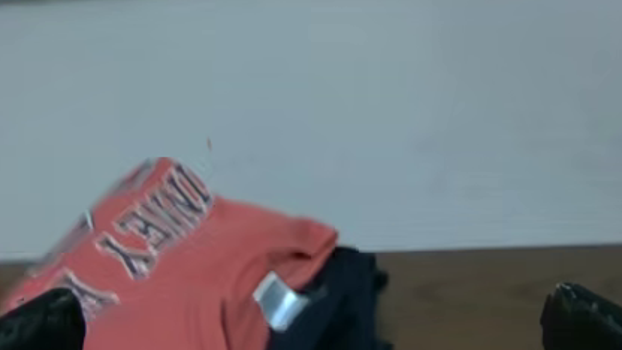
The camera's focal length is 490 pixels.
Depth reading at the point at (603, 178)?
1. 607 millimetres 2. 2360 millimetres 3. 1197 millimetres 4. 308 millimetres
-> 1.
Any idea how far the point at (241, 261) is from the point at (296, 129)?
1. 291 millimetres 2. 146 millimetres
-> 1.
Which is at less depth: the point at (296, 129) or the point at (241, 261)?
1. the point at (241, 261) 2. the point at (296, 129)
-> 1.
